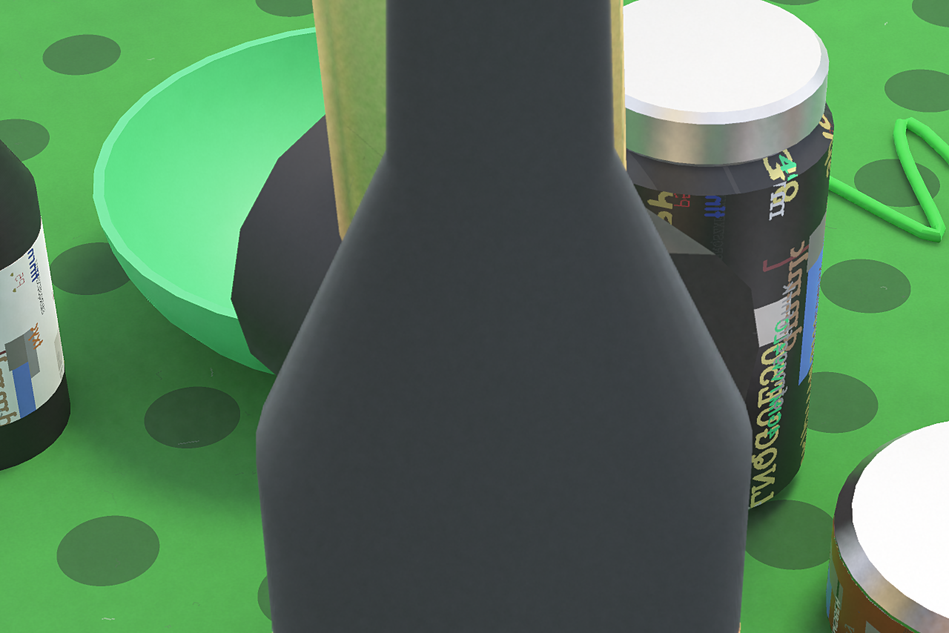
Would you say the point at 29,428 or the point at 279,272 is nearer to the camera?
the point at 279,272

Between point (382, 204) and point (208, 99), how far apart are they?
396mm

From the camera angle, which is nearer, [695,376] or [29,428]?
[695,376]

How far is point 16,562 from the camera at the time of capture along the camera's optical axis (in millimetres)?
611

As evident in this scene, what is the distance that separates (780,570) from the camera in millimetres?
604

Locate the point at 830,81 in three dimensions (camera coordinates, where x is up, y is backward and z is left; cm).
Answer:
(7.8, -78.8, -11.8)

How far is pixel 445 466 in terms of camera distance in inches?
12.94

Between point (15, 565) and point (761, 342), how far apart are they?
0.199 metres

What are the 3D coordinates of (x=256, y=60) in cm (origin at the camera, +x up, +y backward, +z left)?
(7.8, -72.3, 6.7)

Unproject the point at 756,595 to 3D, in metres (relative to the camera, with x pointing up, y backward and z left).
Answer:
(-0.070, -0.597, -0.071)

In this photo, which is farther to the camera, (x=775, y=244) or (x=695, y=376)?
(x=775, y=244)

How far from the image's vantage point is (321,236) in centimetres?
47.2

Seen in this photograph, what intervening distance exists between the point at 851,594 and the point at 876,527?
0.69 inches

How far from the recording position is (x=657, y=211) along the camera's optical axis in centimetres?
55.5

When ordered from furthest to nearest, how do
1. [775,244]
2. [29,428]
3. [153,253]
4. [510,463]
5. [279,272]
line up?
1. [153,253]
2. [29,428]
3. [775,244]
4. [279,272]
5. [510,463]

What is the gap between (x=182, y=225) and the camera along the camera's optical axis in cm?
69.9

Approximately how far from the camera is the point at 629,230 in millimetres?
330

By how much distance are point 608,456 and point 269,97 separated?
414 mm

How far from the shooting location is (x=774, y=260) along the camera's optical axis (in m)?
0.566

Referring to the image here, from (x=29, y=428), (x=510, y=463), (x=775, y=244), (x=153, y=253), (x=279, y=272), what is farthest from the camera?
(x=153, y=253)

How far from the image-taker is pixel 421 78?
31.1 cm

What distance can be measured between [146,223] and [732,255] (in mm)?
200

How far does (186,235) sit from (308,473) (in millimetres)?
364
